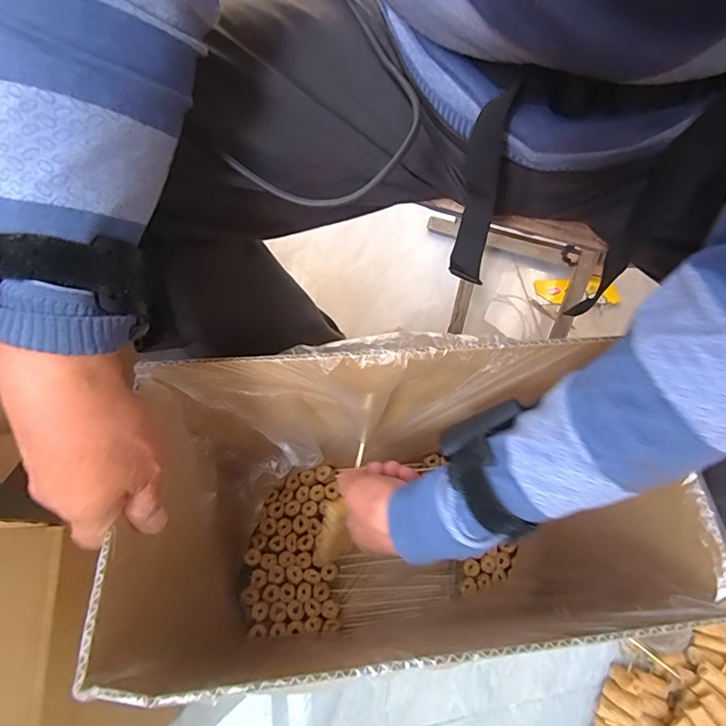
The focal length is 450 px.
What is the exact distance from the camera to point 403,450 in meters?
0.572

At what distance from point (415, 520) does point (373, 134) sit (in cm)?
27.5

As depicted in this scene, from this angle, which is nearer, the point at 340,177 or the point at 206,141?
the point at 206,141

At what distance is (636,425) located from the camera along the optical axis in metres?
0.205

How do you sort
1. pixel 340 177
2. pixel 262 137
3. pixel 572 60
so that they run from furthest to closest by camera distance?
pixel 340 177, pixel 262 137, pixel 572 60

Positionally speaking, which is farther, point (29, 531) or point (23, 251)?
point (29, 531)

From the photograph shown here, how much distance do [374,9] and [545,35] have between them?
0.578 ft

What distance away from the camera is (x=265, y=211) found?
0.361 m

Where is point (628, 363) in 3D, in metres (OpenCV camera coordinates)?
(0.134, 0.000, 0.218)

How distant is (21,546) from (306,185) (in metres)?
0.337

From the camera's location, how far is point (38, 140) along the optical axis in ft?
0.691

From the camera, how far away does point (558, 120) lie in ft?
0.925

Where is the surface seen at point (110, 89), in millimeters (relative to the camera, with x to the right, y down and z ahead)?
(-112, -122, 217)

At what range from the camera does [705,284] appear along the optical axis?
0.678 ft

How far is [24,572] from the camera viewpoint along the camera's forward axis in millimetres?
342

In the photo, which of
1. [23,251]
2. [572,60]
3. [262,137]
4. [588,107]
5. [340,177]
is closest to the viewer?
[23,251]

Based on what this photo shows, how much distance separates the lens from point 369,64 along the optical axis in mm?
329

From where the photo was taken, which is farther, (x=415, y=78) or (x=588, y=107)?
(x=415, y=78)

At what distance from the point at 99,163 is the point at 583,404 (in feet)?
0.866

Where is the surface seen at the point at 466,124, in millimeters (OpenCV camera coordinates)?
(73, -164, 315)

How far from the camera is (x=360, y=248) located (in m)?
0.772

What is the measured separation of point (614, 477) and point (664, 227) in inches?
7.75

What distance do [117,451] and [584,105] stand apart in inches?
13.19
